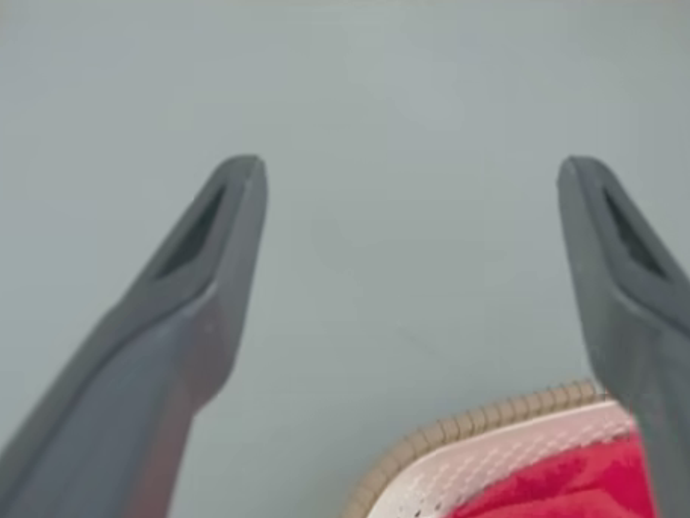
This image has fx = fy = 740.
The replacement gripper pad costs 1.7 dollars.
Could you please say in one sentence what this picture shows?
Two dark grey gripper fingers are held over a plain grey surface, with part of a tan-rimmed, basket-like container holding something red at the bottom right.
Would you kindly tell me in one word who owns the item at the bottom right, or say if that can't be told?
Unknown
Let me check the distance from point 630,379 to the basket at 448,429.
roughly 22.4 centimetres
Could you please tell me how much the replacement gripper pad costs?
The replacement gripper pad costs 1.7 dollars.
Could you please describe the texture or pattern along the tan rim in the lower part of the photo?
The tan rim is ribbed, with a row of short segments side by side along its curve.
